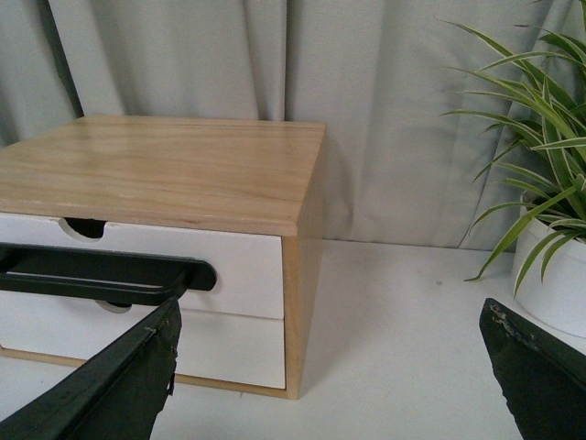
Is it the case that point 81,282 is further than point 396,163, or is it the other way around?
point 396,163

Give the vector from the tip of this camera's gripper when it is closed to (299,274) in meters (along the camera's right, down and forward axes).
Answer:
(-0.003, 0.018, 0.192)

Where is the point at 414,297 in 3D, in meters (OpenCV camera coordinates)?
(0.170, 0.103, 0.512)

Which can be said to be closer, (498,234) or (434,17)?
(434,17)

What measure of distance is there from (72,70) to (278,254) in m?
0.454

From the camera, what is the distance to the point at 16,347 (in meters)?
0.403

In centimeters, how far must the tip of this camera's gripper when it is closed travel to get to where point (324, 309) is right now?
40.4

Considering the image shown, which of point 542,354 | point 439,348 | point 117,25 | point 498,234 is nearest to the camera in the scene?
point 542,354

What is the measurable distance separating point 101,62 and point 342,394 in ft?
1.721

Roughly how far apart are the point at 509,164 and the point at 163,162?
44.5cm

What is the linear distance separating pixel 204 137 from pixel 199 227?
0.675ft

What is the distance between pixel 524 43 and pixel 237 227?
0.425m

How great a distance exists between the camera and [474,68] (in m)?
0.463

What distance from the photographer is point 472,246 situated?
1.975 feet

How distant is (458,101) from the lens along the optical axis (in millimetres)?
485

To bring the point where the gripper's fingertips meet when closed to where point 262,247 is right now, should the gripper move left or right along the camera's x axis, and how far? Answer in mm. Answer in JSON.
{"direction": "left", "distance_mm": 31}

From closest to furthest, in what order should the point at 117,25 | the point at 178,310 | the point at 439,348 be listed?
the point at 178,310 < the point at 439,348 < the point at 117,25

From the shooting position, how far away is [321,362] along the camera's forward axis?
1.367ft

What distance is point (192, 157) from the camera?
386mm

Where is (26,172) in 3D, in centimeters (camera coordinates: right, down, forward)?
(-25.8, -5.0, 34.9)

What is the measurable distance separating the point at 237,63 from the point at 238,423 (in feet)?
1.383

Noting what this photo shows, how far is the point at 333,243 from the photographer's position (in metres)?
0.628

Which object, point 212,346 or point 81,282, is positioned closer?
point 81,282

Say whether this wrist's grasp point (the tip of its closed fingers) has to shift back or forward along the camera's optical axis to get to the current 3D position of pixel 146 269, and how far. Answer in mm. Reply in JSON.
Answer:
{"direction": "forward", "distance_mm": 188}

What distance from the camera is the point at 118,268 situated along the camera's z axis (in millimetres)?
292

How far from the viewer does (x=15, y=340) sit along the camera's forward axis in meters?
0.395

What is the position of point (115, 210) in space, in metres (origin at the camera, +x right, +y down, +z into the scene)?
(-0.138, -0.011, 0.282)
